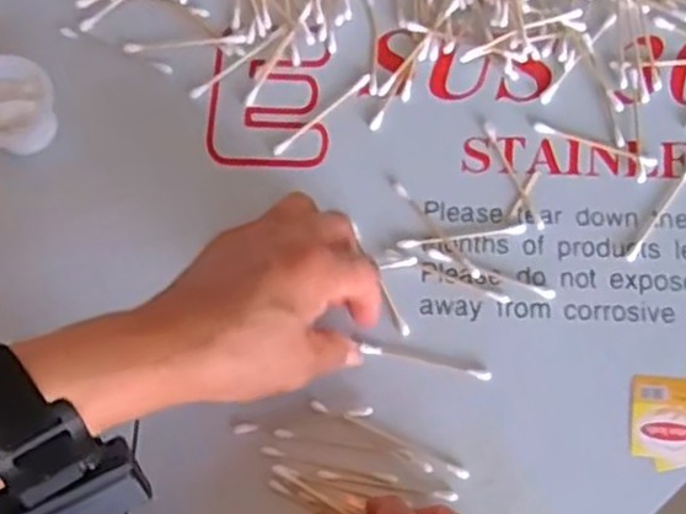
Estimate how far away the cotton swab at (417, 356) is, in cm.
43.2
